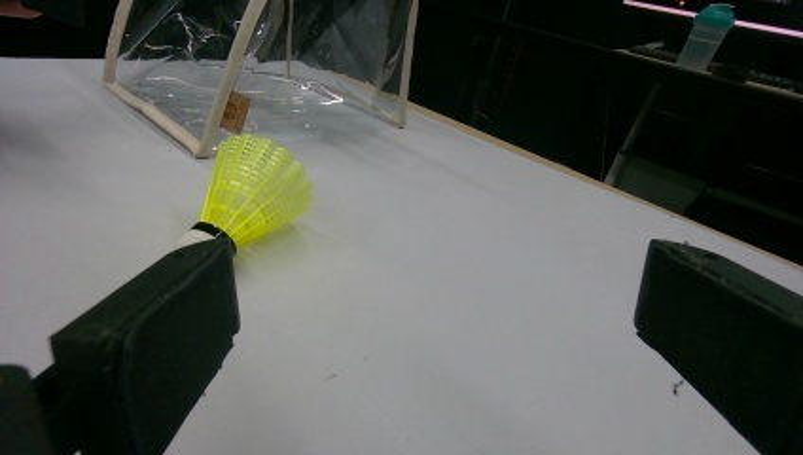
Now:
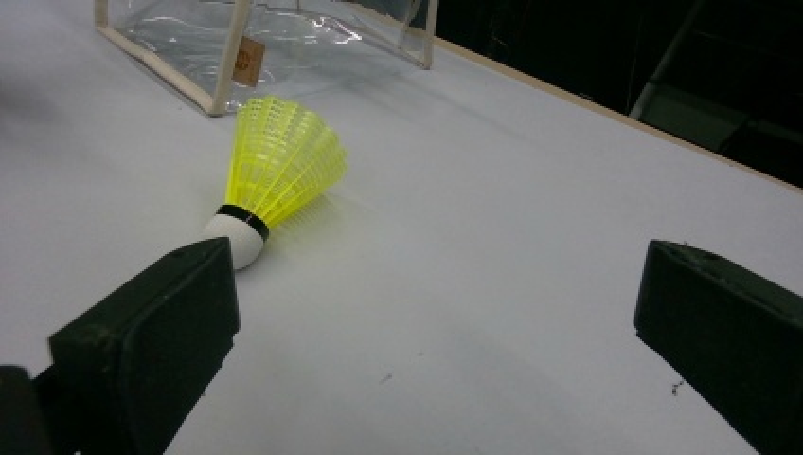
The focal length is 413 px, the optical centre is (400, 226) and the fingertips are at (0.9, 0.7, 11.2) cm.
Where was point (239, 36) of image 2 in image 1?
[228, 91]
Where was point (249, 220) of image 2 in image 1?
[218, 236]
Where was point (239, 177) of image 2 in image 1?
[214, 200]
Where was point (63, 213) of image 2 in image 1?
[49, 230]
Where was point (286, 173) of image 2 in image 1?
[256, 198]
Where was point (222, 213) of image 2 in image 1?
[195, 228]
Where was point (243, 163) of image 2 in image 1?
[218, 189]
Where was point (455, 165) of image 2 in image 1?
[418, 207]
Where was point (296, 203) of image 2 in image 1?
[263, 227]
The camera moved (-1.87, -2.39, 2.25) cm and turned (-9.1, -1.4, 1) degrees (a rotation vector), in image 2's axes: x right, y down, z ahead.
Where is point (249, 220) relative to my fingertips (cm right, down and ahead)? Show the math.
Match in image 1: (218, 236)
Lens distortion: small
Corrected for the turn = (218, 236) rotated by (9.1, 1.4, -1) degrees = (228, 173)
Shift in y = 173 − 220 = -47 px
Pixels from centre = 173 − 226 = -53 px
Depth = (focal length × move down − pixels from centre × move ahead) ÷ shift = (413 × (-2.39) − (-53) × 2.25) ÷ (-47) = (-987.07 − (-119.25)) ÷ (-47) = -867.82 ÷ (-47) = 18.5 cm
Right of the camera = (x − centre x) × depth ÷ focal length = (249 − 400) × 18.5 ÷ 413 = -6.8 cm
Down from the camera = (y − centre y) × depth ÷ focal length = (220 − 226) × 18.5 ÷ 413 = -0.3 cm
From the fingertips = (right, down, depth) − fingertips = (-6.8, -0.3, 18.5) − (0.9, 0.7, 11.2) = (-7.7, -1.0, 7.3) cm
Is that point where the fingertips would close? no
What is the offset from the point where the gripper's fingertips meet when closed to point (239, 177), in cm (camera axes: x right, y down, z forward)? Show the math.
Match in image 1: (214, 200)
Lens distortion: small
Corrected for the turn = (214, 200) rotated by (9.1, 1.4, -1) degrees = (221, 137)
Shift in y = 137 − 177 = -40 px
Pixels from centre = 137 − 226 = -89 px
Depth = (focal length × move down − pixels from centre × move ahead) ÷ shift = (413 × (-2.39) − (-89) × 2.25) ÷ (-40) = (-987.07 − (-200.25)) ÷ (-40) = -786.82 ÷ (-40) = 19.7 cm
Right of the camera = (x − centre x) × depth ÷ focal length = (239 − 400) × 19.7 ÷ 413 = -7.7 cm
Down from the camera = (y − centre y) × depth ÷ focal length = (177 − 226) × 19.7 ÷ 413 = -2.3 cm
From the fingertips = (right, down, depth) − fingertips = (-7.7, -2.3, 19.7) − (0.9, 0.7, 11.2) = (-8.6, -3.0, 8.5) cm
Is that point where the fingertips would close? no
